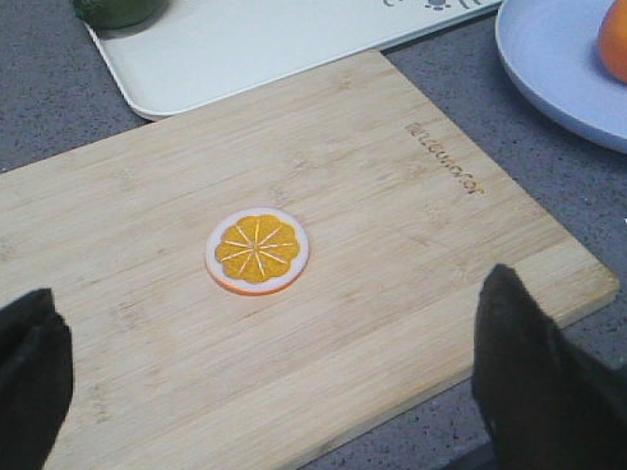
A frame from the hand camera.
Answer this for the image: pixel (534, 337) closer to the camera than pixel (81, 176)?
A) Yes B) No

A

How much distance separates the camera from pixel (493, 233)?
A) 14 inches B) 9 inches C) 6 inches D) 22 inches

A

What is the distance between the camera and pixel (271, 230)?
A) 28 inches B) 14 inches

B

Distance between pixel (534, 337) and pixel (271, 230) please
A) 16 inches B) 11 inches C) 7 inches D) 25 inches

B

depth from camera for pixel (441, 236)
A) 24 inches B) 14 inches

B

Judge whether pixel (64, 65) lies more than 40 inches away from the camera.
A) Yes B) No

B

